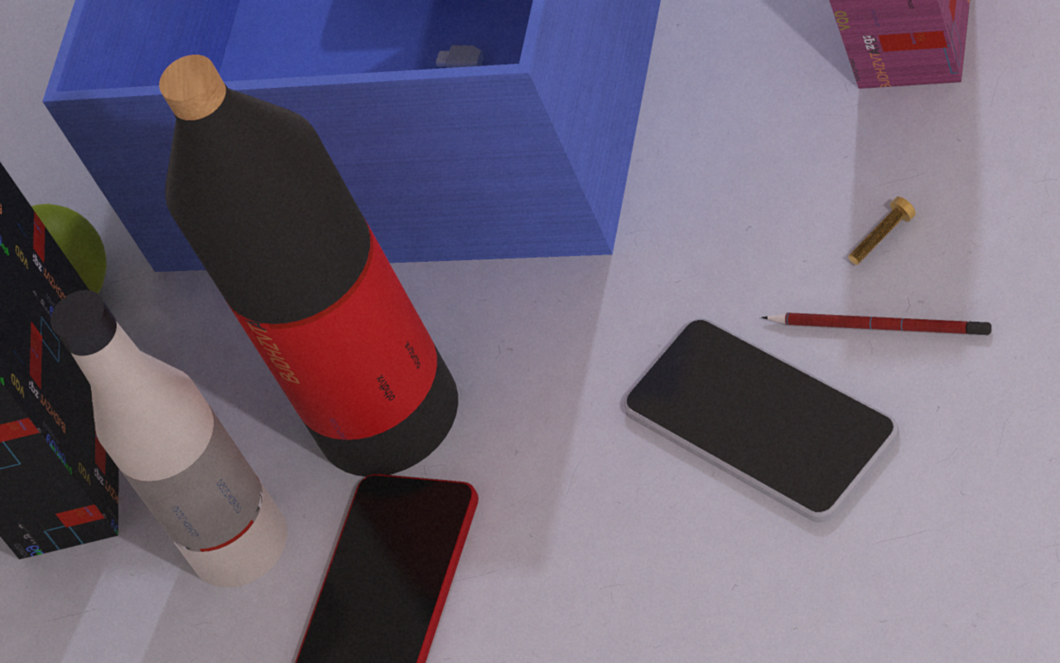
- the pen at (883, 323) depth (from camera): 1.73 meters
- camera-nearest of pixel (202, 41) and the bottle at (304, 274): the bottle at (304, 274)
- the bolt at (884, 228) depth value: 1.76 meters
- pixel (614, 206) camera distance: 1.83 meters
- the plug at (460, 57) observed depth: 1.93 meters
- point-to-point distance the bottle at (304, 274)–the pen at (883, 323): 0.33 meters
